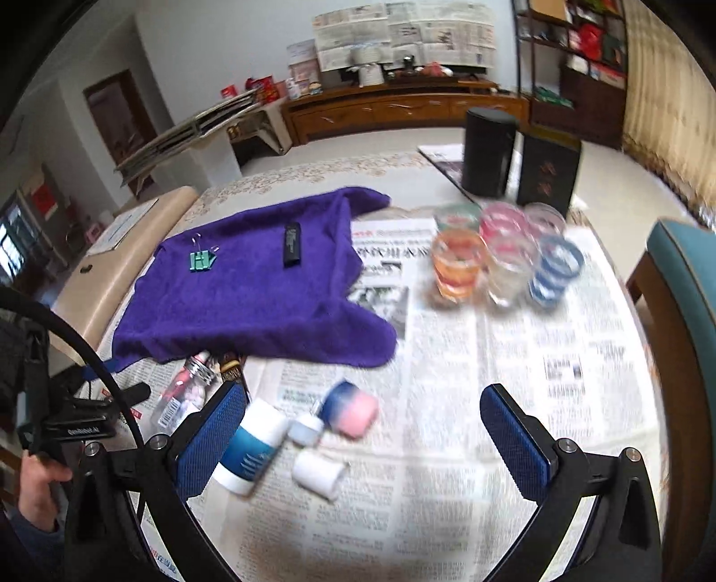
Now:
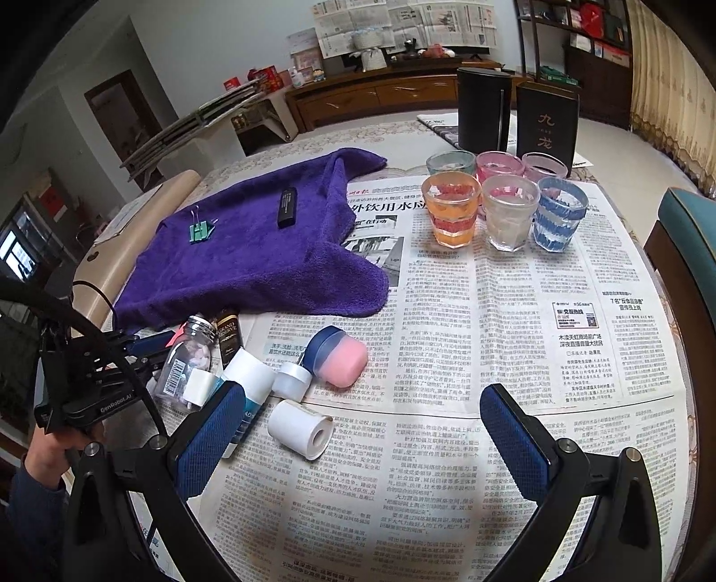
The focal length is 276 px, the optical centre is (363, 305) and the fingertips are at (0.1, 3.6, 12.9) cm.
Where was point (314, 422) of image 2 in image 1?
[336, 469]
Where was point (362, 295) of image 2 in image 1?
[372, 348]
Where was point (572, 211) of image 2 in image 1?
[568, 269]
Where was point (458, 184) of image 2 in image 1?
[463, 239]
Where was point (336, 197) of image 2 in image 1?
[345, 243]
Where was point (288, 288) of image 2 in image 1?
[301, 339]
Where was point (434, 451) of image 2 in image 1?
[438, 489]
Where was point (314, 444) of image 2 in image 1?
[334, 487]
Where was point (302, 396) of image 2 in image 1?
[316, 441]
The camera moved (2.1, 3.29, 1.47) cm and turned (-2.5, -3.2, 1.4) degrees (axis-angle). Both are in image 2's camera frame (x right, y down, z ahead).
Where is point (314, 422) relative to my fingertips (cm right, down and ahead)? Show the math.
Match in image 1: (336, 469)
Lens distortion: significant, but it mostly cancels in the depth
Without the rotation = (336, 469) rotated by (2.5, 3.2, -1.4) degrees = (356, 453)
Disparity in x = 356 - 314 = 42 px
Pixels from centre = 356 - 363 = -7 px
Depth = (focal length · move right - pixels from centre · move ahead) / disparity = (276 · 2.1 - (-7) · 1.47) / 42 = (579.6 - (-10.29)) / 42 = 589.89 / 42 = 14.0 cm
Right of the camera ≈ -2.7 cm
Down from the camera ≈ 6.4 cm
From the fingertips = (right, down, depth) - fingertips = (-2.7, 6.4, 14.0) - (0.1, 3.6, 12.9) = (-2.8, 2.8, 1.1) cm
Would closing now pinch that exact spot? no
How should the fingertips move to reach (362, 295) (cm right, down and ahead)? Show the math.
Match in image 1: (372, 348)
Lens distortion: small
Without the rotation = (372, 348) rotated by (2.5, 3.2, -1.4) degrees = (388, 335)
Disparity in y = 335 - 295 = 40 px
Pixels from centre = 335 - 305 = 30 px
Depth = (focal length · move down - pixels from centre · move ahead) / disparity = (276 · 3.29 - 30 · 1.47) / 40 = (908.04 - 44.1) / 40 = 863.94 / 40 = 21.6 cm
Right of the camera = (x - centre x) · depth / focal length = (362 - 363) · 21.6 / 276 = -0.1 cm
Down from the camera = (y - centre y) · depth / focal length = (295 - 305) · 21.6 / 276 = -0.8 cm
From the fingertips = (right, down, depth) - fingertips = (-0.1, -0.8, 21.6) - (0.1, 3.6, 12.9) = (-0.2, -4.4, 8.7) cm
Would closing now pinch that exact spot? no
